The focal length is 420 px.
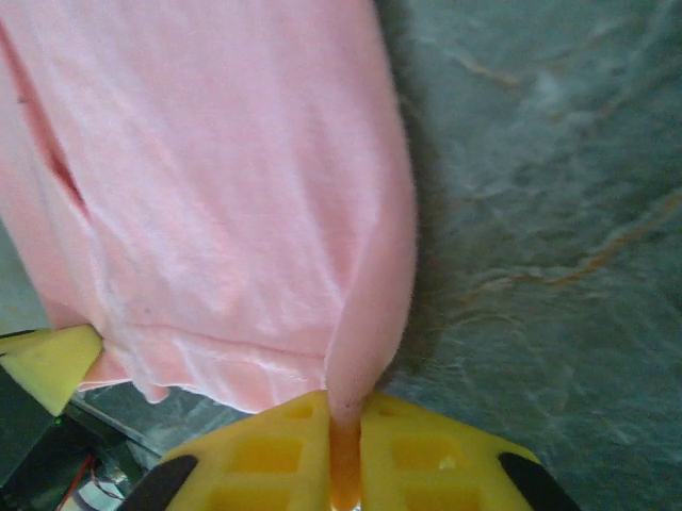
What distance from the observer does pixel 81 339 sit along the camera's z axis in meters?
0.201

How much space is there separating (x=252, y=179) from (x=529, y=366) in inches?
2.75

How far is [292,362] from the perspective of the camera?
117 millimetres

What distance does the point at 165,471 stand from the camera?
6.0 centimetres

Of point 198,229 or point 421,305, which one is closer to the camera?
point 421,305

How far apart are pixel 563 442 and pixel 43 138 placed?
0.183 meters

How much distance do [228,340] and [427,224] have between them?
0.279 feet

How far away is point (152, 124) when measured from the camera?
11.1cm

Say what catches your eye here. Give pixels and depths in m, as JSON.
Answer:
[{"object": "shirt", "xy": [213, 192], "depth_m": 0.107}]

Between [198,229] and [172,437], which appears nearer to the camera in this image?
[198,229]

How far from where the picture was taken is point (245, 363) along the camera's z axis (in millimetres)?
130

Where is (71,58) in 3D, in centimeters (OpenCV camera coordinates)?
(-8.0, -5.7, 12.0)

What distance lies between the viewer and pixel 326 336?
0.104 metres

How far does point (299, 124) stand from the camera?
0.081 m

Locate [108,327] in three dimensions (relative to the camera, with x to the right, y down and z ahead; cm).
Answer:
(-11.1, 3.5, 19.3)

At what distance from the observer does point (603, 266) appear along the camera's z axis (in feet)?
0.193

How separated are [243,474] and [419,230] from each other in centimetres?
4.8

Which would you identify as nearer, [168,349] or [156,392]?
[168,349]
